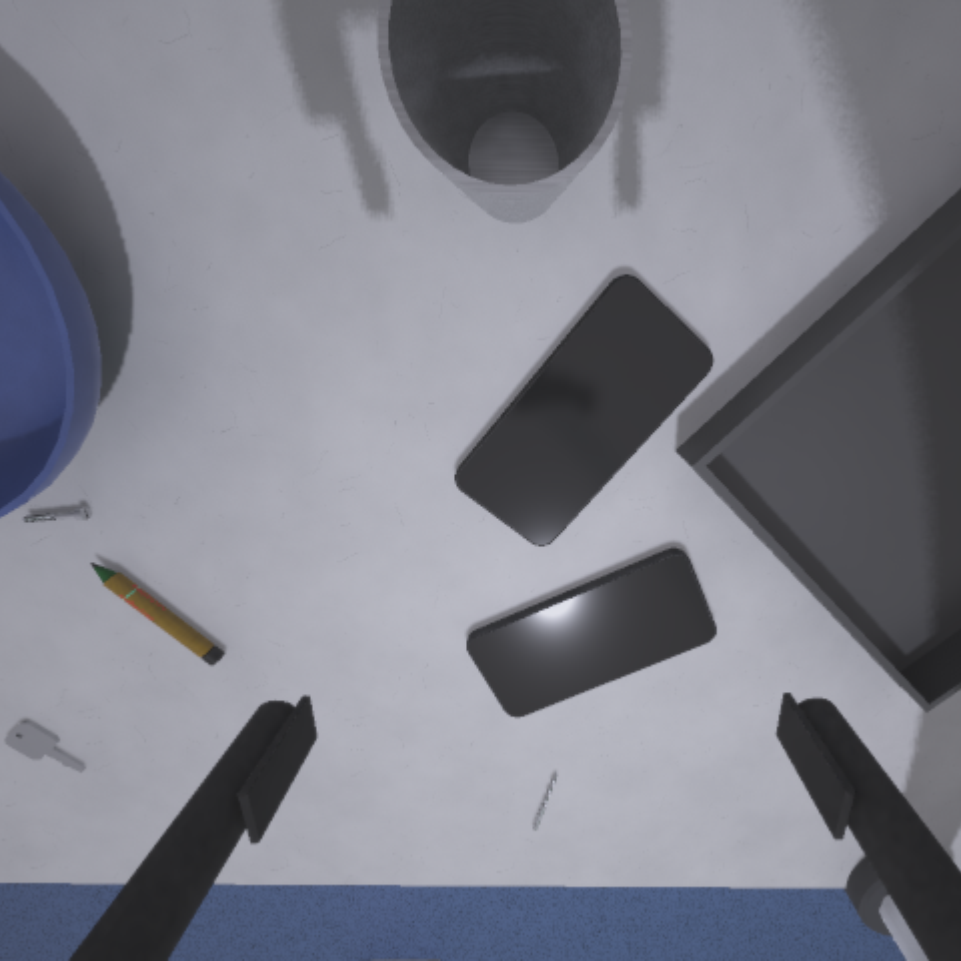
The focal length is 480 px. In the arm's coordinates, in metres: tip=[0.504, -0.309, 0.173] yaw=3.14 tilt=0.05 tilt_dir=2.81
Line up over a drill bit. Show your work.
Drill bit: at (543, 805)
Where the gripper would land: (532, 468)
Error right in the picture ≈ 0.004 m
Error up in the picture ≈ -0.269 m
Picture right, in the arm's axes = (cos(yaw), sin(yaw)) = (cos(3.14), sin(3.14)) = (-1.000, 0.002)
Picture up, in the arm's axes = (-sin(yaw), cos(yaw)) = (-0.002, -1.000)
Move = error right × picture right + error up × picture up = 0.004 × (-1.000, 0.002) + (-0.269) × (-0.002, -1.000) = (-0.003, 0.269) m
New position = tip + move = (0.504, -0.309) + (-0.003, 0.269) = (0.501, -0.040) m
Distance to move = √((-0.003)² + 0.269²) = 0.269 m
Lined up before the move (within 0.02 m)? 0.269 ≥ 0.02, so no
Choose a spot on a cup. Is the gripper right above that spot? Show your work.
Cup: at (507, 91)
Where the gripper would land: (532, 468)
Error right in the picture ≈ -0.009 m
Error up in the picture ≈ 0.173 m
Picture right, in the arm's axes = (cos(yaw), sin(yaw)) = (cos(3.14), sin(3.14)) = (-1.000, 0.002)
Picture up, in the arm's axes = (-sin(yaw), cos(yaw)) = (-0.002, -1.000)
Move = error right × picture right + error up × picture up = -0.009 × (-1.000, 0.002) + 0.173 × (-0.002, -1.000) = (0.009, -0.173) m
New position = tip + move = (0.504, -0.309) + (0.009, -0.173) = (0.513, -0.482) m
Distance to move = √(0.009² + (-0.173)²) = 0.173 m
Lined up (within 0.02 m)? 0.173 ≥ 0.02, so no
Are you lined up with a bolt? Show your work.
Bolt: at (75, 513)
Where the gripper would land: (532, 468)
Error right in the picture ≈ -0.257 m
Error up in the picture ≈ -0.022 m
Picture right, in the arm's axes = (cos(yaw), sin(yaw)) = (cos(3.14), sin(3.14)) = (-1.000, 0.002)
Picture up, in the arm's axes = (-sin(yaw), cos(yaw)) = (-0.002, -1.000)
Move = error right × picture right + error up × picture up = -0.257 × (-1.000, 0.002) + (-0.022) × (-0.002, -1.000) = (0.257, 0.021) m
New position = tip + move = (0.504, -0.309) + (0.257, 0.021) = (0.761, -0.288) m
Distance to move = √(0.257² + 0.021²) = 0.258 m
Lined up (within 0.02 m)? 0.258 ≥ 0.02, so no
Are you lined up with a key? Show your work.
Key: at (41, 743)
Where the gripper would land: (532, 468)
Error right in the picture ≈ -0.334 m
Error up in the picture ≈ -0.191 m
Picture right, in the arm's axes = (cos(yaw), sin(yaw)) = (cos(3.14), sin(3.14)) = (-1.000, 0.002)
Picture up, in the arm's axes = (-sin(yaw), cos(yaw)) = (-0.002, -1.000)
Move = error right × picture right + error up × picture up = -0.334 × (-1.000, 0.002) + (-0.191) × (-0.002, -1.000) = (0.334, 0.190) m
New position = tip + move = (0.504, -0.309) + (0.334, 0.190) = (0.838, -0.119) m
Distance to move = √(0.334² + 0.190²) = 0.384 m
Lined up (within 0.02 m)? 0.384 ≥ 0.02, so no
